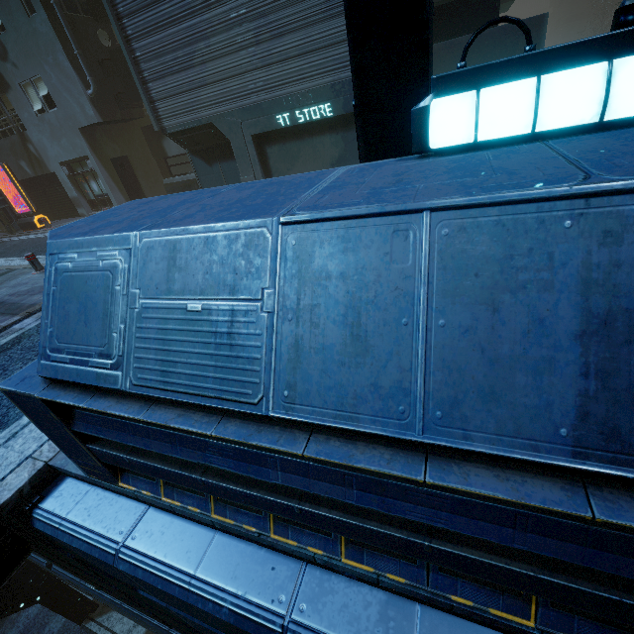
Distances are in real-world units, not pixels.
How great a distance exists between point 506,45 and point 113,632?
80.4 ft

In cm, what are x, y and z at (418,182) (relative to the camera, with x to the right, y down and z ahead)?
(49, -65, 152)

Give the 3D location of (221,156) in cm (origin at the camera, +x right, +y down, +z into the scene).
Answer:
(-391, -659, 1297)

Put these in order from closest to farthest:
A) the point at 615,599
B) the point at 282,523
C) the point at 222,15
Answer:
1. the point at 615,599
2. the point at 282,523
3. the point at 222,15

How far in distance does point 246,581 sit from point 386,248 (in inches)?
93.9

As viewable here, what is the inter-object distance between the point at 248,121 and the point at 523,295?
1241cm

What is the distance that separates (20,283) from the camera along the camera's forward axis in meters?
9.08

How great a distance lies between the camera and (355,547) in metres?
1.89

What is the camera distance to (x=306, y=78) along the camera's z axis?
32.0 feet

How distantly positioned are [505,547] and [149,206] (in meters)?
3.22

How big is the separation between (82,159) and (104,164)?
4.15 feet

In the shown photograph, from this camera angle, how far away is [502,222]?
1.14 meters

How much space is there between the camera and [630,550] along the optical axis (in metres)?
1.10

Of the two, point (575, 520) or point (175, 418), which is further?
point (175, 418)

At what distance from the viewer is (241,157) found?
1185cm

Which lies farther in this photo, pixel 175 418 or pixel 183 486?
pixel 183 486

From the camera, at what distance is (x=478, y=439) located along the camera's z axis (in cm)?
113

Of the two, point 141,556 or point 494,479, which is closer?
point 494,479

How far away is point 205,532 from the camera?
2.48 metres

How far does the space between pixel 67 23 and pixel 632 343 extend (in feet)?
66.7

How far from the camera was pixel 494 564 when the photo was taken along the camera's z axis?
1.38 metres

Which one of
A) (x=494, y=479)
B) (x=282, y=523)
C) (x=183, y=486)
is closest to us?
(x=494, y=479)

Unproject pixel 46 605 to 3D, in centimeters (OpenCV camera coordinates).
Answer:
(-947, 1009, 1108)
